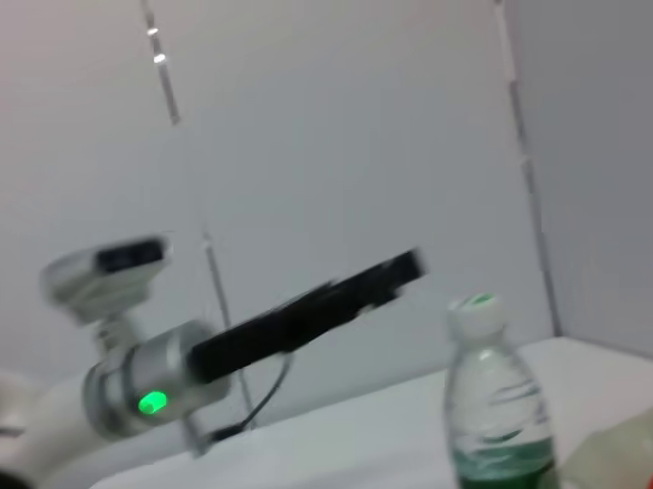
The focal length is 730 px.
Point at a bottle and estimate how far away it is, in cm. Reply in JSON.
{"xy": [498, 430], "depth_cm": 41.3}
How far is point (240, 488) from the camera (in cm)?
71.0
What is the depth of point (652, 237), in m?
0.741
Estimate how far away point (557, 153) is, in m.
0.861
